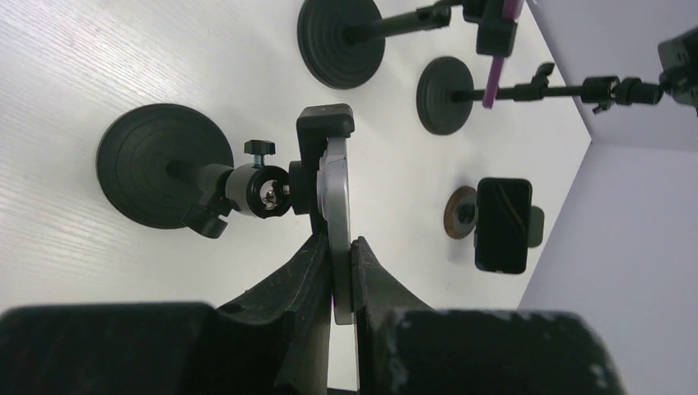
As the crow flies, the phone located at column 338, row 206 to the spot at pixel column 208, row 271 is 30.1 cm.
Going straight from the spot at pixel column 306, row 56 to the spot at pixel column 613, row 62 covers 59.3 cm.
From the lens, the spot at pixel column 403, row 298 is about 8.2 cm away.
The range from the camera to the spot at pixel column 306, row 56 is 38.0 cm.
From the lens, the phone located at column 338, row 206 is about 12.4 cm away.
The spot at pixel column 53, row 150 lies at roughly 27.9 cm from the camera.
From where the picture was taken, the spot at pixel column 421, row 47 is about 48.1 cm away.
